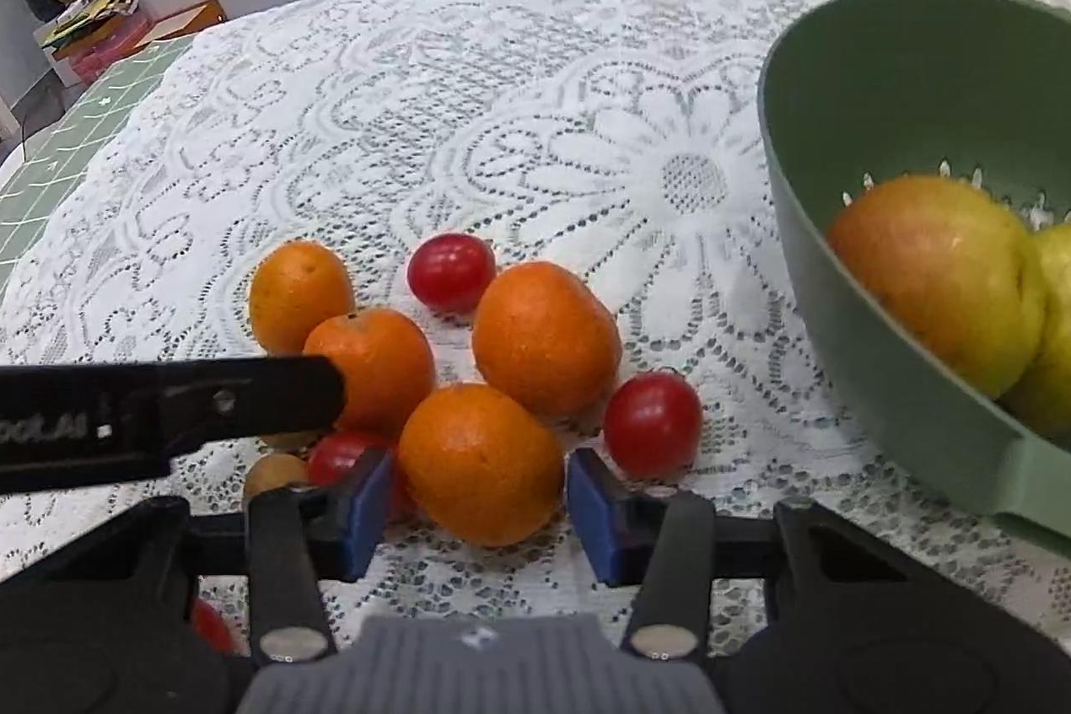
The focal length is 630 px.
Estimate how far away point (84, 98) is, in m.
0.593
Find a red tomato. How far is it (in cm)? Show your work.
Location: (651, 423)
Opposite edges: (604, 425), (701, 425)
Size in pixels = 701 - 604 = 97 px
Actual size ≈ 2.8 cm
Depth = focal length · actual size / size in pixels = 630 · 2.8 / 97 = 18.2 cm
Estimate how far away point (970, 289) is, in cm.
10.8
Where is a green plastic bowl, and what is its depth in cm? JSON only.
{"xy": [890, 81], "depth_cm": 18.9}
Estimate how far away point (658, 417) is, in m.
0.168
